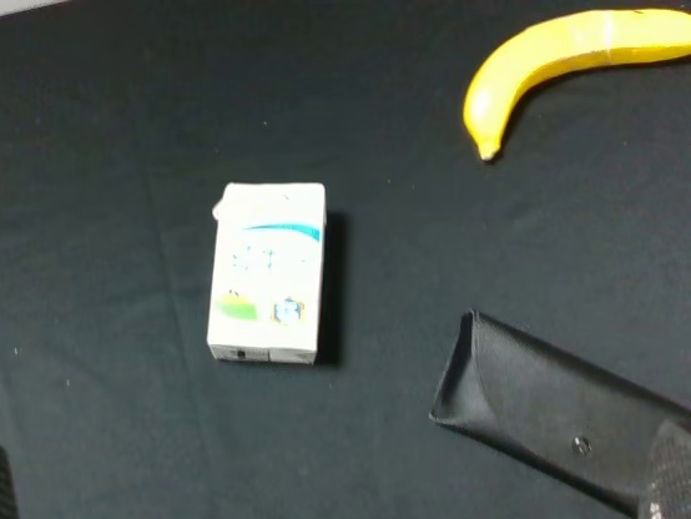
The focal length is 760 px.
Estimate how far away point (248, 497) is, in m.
0.464
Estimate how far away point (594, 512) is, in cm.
45.0
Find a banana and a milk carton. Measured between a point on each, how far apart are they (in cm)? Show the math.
Banana: at (566, 60), depth ≈ 52.6 cm
Milk carton: at (268, 273), depth ≈ 46.2 cm
Gap in the image plane ≈ 25.1 cm
Depth gap = 52.6 − 46.2 = 6.4 cm
Total distance = √(gap in the image plane² + depth gap²) = √(25.1² + 6.4²) = 25.9 cm
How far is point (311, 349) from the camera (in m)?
0.448
